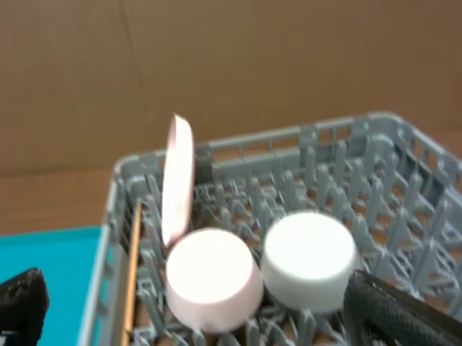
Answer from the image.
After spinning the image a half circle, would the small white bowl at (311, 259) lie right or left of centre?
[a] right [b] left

b

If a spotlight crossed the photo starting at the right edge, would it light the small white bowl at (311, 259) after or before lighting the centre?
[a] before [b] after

a

